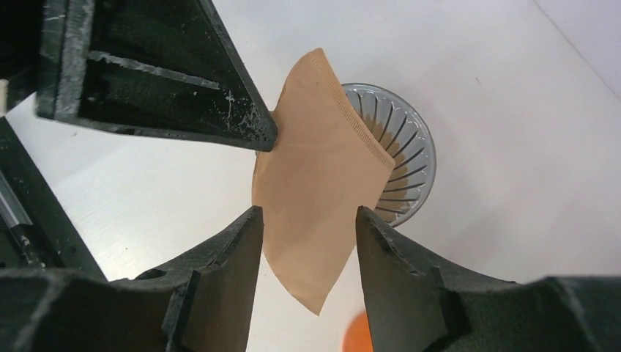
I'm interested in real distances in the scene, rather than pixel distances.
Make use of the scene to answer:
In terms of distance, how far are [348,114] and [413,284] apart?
0.385 ft

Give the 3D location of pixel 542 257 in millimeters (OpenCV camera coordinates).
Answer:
(294, 104, 401)

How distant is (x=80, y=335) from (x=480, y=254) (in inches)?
17.01

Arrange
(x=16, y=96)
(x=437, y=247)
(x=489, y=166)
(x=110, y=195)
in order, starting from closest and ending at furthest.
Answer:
(x=16, y=96), (x=110, y=195), (x=437, y=247), (x=489, y=166)

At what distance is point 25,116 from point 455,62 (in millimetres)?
545

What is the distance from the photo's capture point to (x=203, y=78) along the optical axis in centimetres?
12.1

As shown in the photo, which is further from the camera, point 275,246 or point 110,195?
point 110,195

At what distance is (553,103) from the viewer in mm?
455

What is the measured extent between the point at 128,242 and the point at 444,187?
379mm

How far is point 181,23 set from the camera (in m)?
0.110

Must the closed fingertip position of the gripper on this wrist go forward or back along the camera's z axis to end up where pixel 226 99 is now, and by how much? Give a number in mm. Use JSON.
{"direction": "back", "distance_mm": 21}

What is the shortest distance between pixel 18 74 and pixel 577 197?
0.560 m

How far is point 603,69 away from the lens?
46.9 cm

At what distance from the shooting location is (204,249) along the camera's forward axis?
0.301ft

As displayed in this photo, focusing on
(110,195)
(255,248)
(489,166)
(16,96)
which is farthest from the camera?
(489,166)

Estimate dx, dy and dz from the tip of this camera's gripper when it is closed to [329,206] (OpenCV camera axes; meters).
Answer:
(0.011, 0.001, 0.033)

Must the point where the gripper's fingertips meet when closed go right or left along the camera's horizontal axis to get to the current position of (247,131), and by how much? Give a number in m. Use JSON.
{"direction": "left", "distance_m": 0.027}

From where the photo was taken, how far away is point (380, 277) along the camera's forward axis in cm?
9.8

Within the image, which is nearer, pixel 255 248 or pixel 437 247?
pixel 255 248

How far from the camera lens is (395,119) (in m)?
0.246

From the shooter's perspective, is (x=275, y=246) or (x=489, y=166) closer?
(x=275, y=246)

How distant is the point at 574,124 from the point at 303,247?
48.3cm

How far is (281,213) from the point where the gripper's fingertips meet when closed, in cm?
2.6

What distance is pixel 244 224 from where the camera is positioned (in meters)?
0.114

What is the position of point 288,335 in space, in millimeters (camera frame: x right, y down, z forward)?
(-27, 173, 341)

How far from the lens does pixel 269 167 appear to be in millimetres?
158

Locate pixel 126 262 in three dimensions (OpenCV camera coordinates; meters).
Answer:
(-0.200, 0.092, 0.336)
